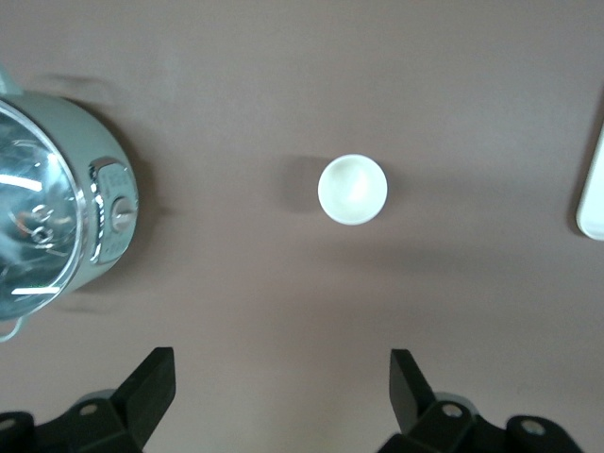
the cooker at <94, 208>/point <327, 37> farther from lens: Point <327, 37>
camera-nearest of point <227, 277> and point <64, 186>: Point <64, 186>
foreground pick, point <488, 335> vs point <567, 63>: Point <567, 63>
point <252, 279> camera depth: 52.2 cm
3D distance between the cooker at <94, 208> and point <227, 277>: 20.3 cm
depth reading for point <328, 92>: 46.3 cm
